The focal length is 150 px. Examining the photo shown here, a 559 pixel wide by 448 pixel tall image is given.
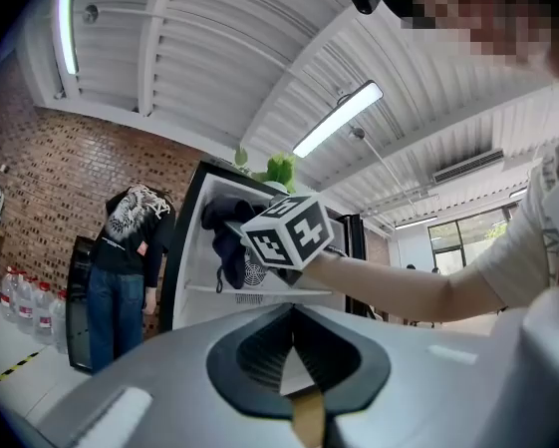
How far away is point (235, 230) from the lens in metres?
0.25

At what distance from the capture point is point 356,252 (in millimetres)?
373

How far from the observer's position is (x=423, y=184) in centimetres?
226.0

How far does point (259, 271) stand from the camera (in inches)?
18.09

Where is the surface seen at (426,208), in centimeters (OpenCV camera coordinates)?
(382.4, -46.5, 291.9)

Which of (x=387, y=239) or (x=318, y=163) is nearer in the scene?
(x=318, y=163)

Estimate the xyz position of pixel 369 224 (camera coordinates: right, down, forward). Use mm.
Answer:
(2363, 11, 3600)

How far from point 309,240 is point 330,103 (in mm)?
2001

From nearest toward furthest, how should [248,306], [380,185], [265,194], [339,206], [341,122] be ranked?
1. [265,194]
2. [248,306]
3. [341,122]
4. [380,185]
5. [339,206]

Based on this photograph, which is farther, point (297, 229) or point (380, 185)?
point (380, 185)

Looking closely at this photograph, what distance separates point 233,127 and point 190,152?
66.8cm

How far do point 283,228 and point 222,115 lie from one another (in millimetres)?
2243

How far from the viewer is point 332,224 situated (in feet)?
1.35

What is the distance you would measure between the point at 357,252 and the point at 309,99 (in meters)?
1.89

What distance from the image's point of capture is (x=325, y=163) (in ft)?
7.94

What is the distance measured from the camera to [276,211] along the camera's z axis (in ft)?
0.60

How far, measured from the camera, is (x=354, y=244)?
1.258 feet

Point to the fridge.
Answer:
(193, 268)
